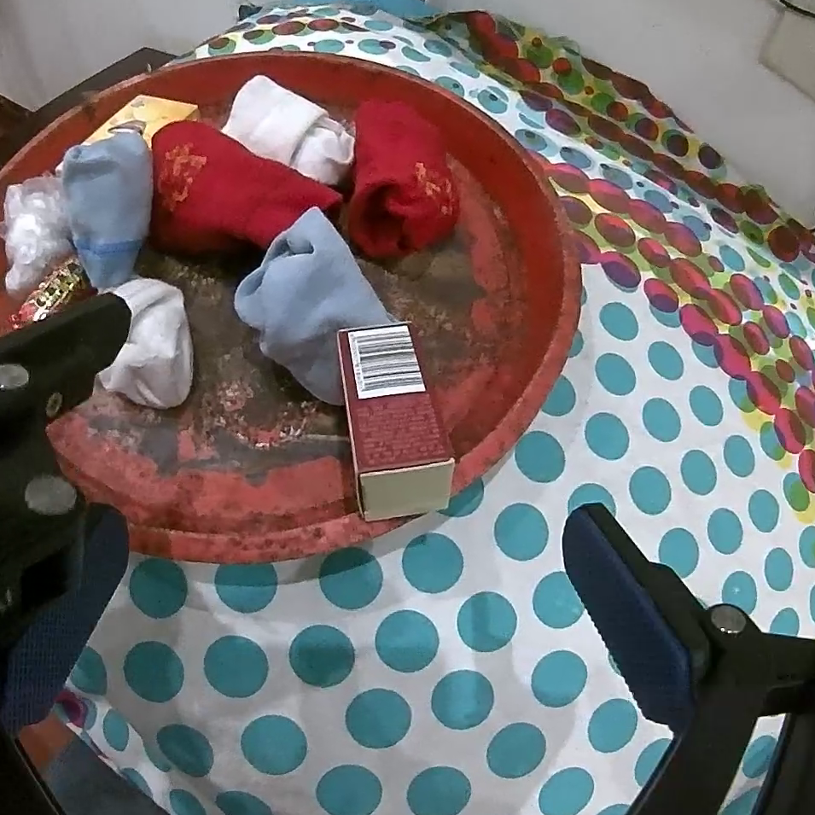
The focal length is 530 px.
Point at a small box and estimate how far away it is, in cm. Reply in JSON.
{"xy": [402, 453], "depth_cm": 14.6}
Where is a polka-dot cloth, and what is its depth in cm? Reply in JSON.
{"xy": [412, 707], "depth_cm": 16.4}
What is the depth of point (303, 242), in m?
0.197
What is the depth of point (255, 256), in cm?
27.0
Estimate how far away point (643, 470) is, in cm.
21.6
